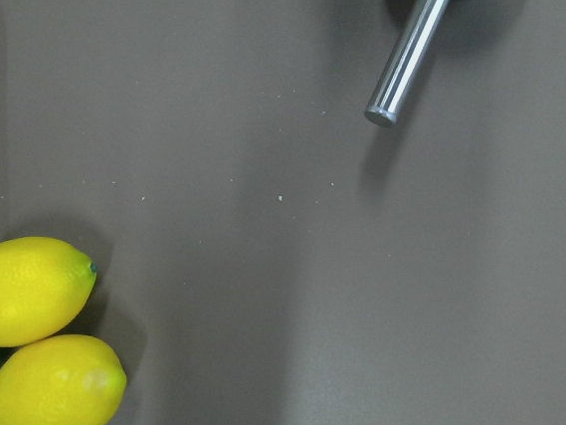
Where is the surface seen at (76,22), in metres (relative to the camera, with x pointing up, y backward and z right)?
(0.139, -0.339, -0.152)

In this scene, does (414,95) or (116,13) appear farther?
(116,13)

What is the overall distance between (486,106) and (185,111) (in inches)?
8.19

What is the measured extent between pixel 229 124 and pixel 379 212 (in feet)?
0.40

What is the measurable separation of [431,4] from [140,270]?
0.843 feet

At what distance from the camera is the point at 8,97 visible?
1.130 feet

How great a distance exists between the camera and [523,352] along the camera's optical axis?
30.1 centimetres

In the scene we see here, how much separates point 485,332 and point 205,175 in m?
0.22

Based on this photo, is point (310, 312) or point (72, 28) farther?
point (72, 28)

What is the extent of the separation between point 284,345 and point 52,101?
0.24 meters

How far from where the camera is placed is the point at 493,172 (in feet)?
1.00

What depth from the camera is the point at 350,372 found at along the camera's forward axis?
1.031 ft

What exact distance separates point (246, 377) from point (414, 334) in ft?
0.39

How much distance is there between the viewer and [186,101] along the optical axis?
32.9 centimetres

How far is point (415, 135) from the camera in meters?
0.31

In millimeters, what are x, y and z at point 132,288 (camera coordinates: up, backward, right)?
(-54, -332, -107)

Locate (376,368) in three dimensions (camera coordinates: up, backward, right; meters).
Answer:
(-0.106, -0.312, 0.064)

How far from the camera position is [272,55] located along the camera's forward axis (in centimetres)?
32.2

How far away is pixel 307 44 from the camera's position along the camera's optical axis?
31.9 centimetres

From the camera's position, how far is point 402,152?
311 millimetres

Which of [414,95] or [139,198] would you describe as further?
[139,198]
